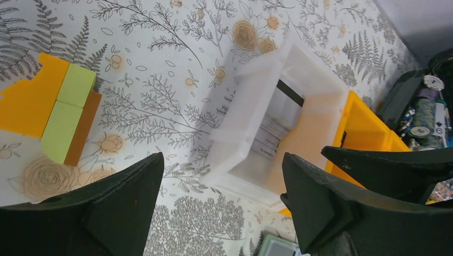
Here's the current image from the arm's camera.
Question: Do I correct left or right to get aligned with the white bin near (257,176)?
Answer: Right, judging by the image.

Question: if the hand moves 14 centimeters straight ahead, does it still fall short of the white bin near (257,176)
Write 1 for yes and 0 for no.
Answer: 0

